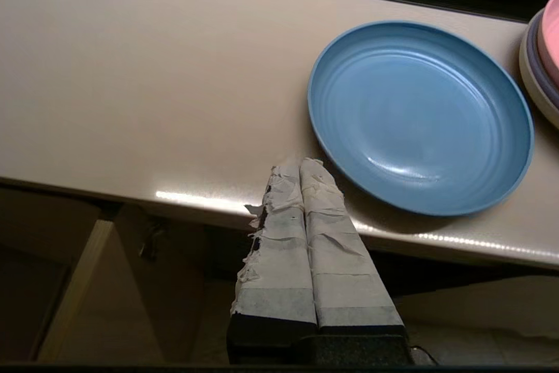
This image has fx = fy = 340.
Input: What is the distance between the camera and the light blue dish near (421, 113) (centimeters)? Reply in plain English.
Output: In camera coordinates, the light blue dish near (421, 113) has a depth of 31.3 cm.
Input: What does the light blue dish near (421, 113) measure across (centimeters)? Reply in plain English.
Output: The light blue dish near (421, 113) has a width of 19.6 cm.
